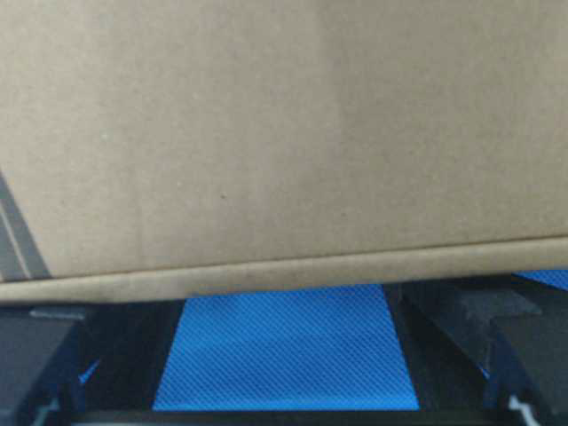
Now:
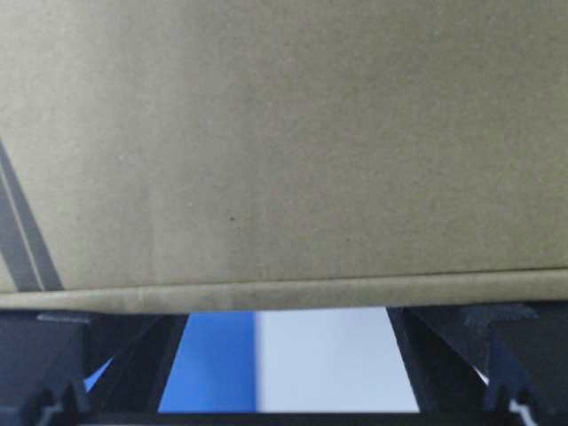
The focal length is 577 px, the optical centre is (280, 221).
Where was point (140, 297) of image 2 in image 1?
moved
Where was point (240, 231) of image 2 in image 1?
moved
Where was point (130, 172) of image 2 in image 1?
moved
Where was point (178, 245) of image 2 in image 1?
moved
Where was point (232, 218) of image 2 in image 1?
moved
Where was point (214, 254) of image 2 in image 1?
moved
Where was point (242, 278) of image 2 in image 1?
moved
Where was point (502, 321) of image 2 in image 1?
on the gripper
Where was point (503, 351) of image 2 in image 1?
on the gripper
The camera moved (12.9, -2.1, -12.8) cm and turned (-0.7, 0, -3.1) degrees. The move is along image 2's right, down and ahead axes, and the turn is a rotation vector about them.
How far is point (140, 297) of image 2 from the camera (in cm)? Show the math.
Same point in image 1: it moved, so can't triangulate
Depth: about 9.7 cm
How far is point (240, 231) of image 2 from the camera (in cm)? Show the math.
Same point in image 1: it moved, so can't triangulate
Depth: about 9.4 cm
